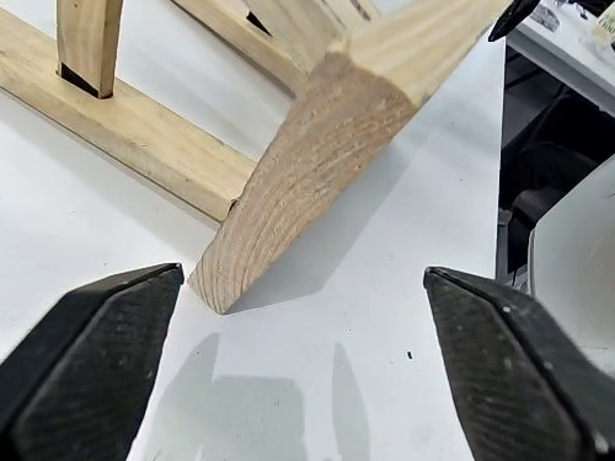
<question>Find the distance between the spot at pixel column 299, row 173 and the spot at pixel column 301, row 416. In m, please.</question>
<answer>~0.113 m</answer>
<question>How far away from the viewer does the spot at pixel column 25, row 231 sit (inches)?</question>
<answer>It's roughly 6.3 in from the lens.</answer>
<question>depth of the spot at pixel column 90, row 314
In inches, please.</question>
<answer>Close to 2.5 in.</answer>
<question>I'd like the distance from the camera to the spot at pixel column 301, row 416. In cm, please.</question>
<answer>Close to 16.2 cm.</answer>
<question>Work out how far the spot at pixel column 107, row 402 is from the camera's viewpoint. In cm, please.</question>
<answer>Roughly 6.5 cm from the viewpoint.</answer>
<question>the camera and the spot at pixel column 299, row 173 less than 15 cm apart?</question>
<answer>Yes</answer>
